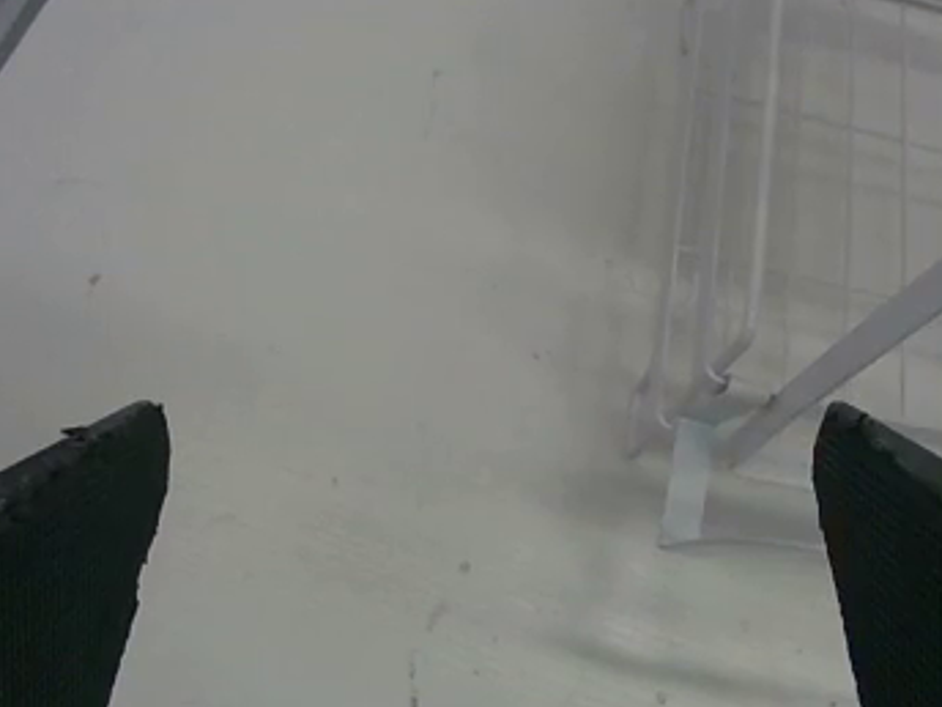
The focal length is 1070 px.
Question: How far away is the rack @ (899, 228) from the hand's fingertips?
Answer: 429 mm

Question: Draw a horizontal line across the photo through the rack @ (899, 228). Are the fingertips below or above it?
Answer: below

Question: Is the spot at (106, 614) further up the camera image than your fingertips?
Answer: no

